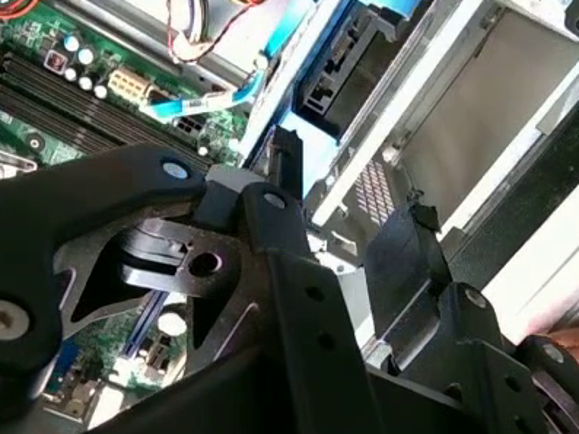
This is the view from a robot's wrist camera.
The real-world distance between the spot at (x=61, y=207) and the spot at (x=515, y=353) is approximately 9 centimetres.
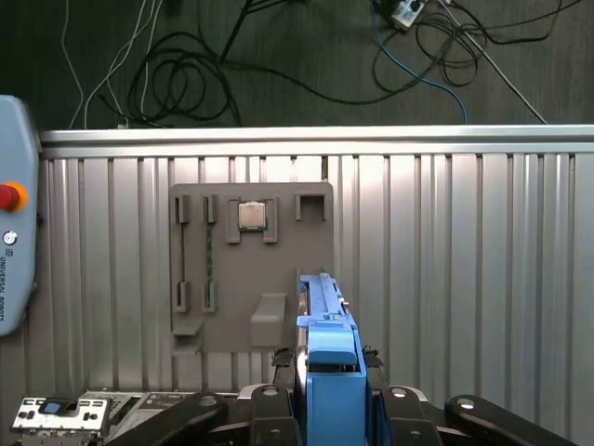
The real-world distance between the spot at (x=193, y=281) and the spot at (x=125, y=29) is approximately 124 centimetres.
